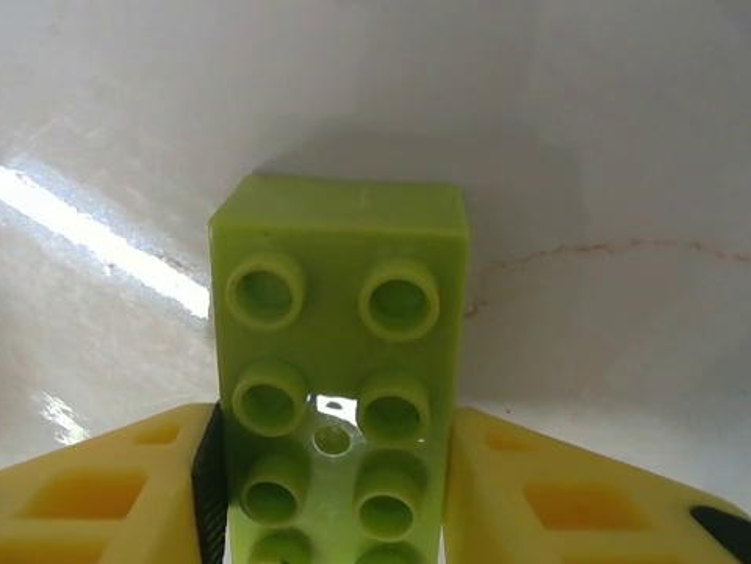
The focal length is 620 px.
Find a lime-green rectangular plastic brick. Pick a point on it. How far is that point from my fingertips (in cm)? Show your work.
Where the fingertips would meet: pixel (332, 433), depth ≈ 9.4 cm
Lime-green rectangular plastic brick: pixel (338, 276), depth ≈ 7.4 cm
Forward = object depth − fingertip depth = 7.4 − 9.4 = -2.0 cm
Right of the fingertips ≈ 0.0 cm
Down from the fingertips ≈ -2.6 cm
Total distance = √(forward² + right² + down²) = √((-2.0)² + 0.0² + (-2.6)²) = 3.3 cm
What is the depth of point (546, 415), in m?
0.100
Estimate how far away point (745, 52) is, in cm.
7.7
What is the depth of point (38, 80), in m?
0.093
